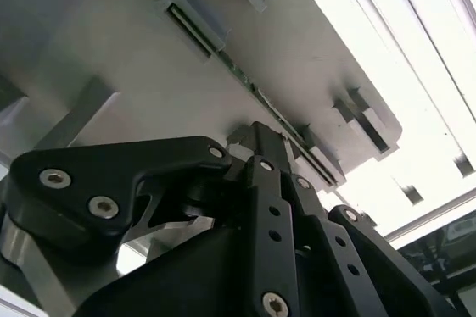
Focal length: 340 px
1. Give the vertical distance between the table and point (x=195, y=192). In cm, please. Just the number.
10.4
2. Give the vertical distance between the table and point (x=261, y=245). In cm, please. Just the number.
13.7
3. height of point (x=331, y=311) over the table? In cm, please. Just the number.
14.7
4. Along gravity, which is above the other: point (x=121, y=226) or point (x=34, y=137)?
point (x=121, y=226)
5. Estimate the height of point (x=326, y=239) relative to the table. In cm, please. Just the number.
12.7
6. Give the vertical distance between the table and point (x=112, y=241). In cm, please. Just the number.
14.1
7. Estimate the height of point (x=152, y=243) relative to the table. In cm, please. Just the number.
0.0
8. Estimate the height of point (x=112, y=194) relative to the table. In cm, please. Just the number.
13.0
